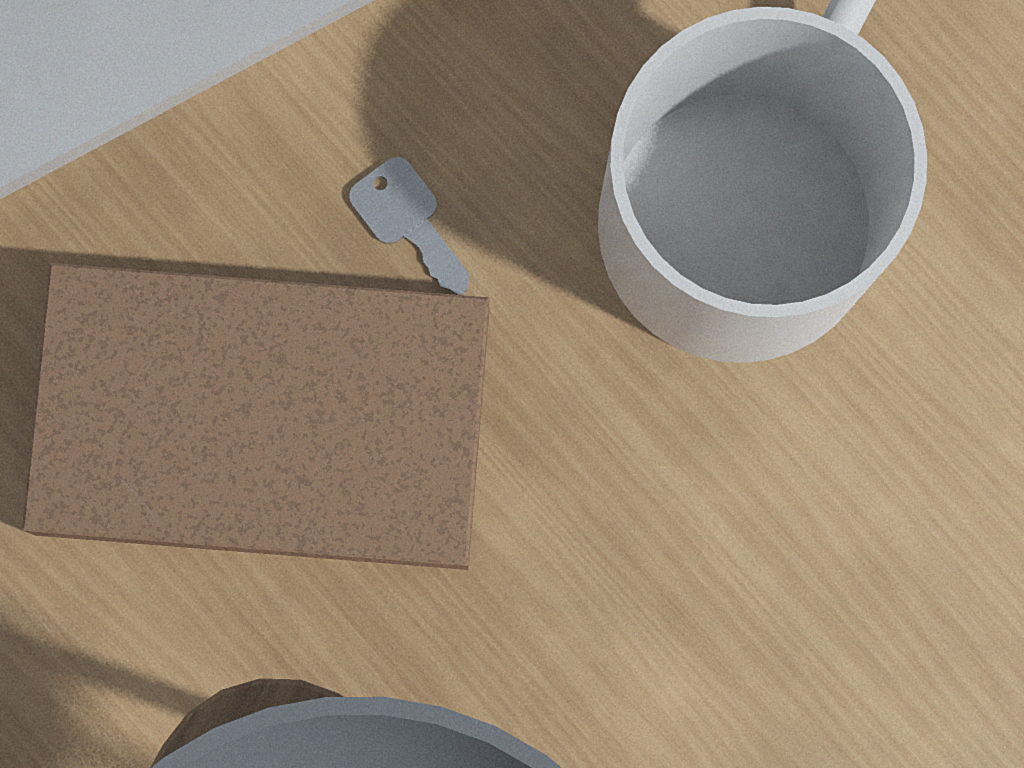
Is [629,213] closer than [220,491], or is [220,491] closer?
[629,213]

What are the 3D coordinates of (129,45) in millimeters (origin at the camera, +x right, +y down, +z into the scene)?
(-104, -92, 677)

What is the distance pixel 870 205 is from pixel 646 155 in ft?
0.204

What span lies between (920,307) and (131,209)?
21.7 centimetres

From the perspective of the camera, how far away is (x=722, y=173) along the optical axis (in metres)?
0.680

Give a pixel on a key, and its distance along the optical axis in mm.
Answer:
[408,219], 679 mm

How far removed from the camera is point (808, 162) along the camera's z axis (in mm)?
680

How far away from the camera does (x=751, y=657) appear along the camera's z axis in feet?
2.189

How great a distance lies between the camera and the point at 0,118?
67.5cm

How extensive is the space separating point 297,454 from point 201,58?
0.372 feet

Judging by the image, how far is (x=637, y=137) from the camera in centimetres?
67.4

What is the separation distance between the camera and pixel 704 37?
61.2cm

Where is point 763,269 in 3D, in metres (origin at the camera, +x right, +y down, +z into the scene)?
(0.068, -0.031, 0.677)

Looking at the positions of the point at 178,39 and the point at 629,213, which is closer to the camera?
the point at 629,213

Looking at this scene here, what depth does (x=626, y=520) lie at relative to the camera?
67.2 cm

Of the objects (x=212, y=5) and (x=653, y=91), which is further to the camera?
(x=212, y=5)

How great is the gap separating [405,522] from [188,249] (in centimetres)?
10.0

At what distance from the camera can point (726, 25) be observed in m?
0.608
